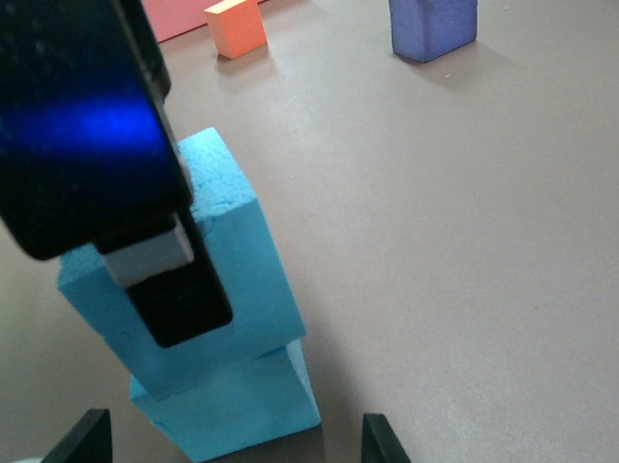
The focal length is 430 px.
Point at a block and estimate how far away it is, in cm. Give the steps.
Position in the image: (235, 22)
Opposite edges: (213, 35), (260, 17)
Size in pixels = sqrt((260 - 213)^2 + (35 - 17)^2) = 50 px
Real size: about 7.3 cm
Distance from the camera = focal length * real size / size in pixels = 430 * 7.3 / 50 = 62.8 cm
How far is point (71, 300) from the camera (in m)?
0.117
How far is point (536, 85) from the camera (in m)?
0.331
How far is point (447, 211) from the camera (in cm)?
26.4
